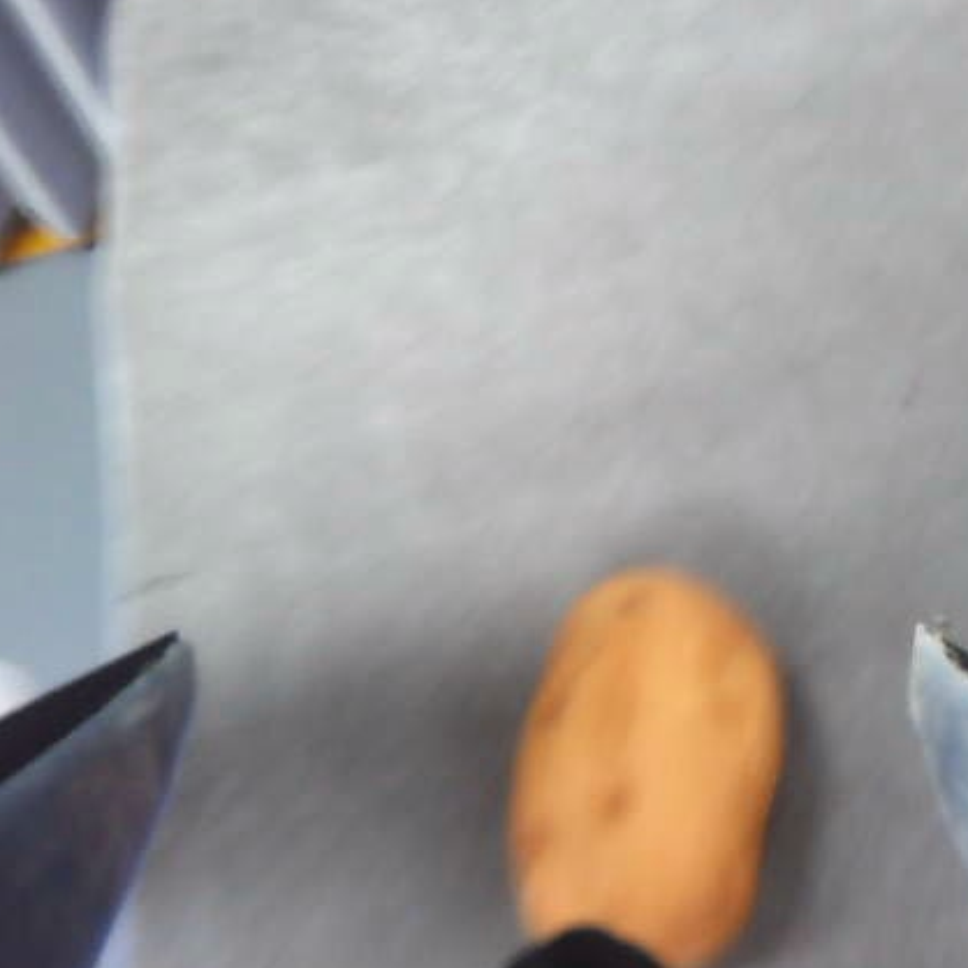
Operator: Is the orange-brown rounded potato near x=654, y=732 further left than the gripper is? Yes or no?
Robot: no
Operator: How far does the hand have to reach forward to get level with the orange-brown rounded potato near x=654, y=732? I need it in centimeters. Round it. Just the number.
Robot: 9
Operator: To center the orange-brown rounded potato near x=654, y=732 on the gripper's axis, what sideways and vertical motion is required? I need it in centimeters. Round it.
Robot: right: 2, then down: 7
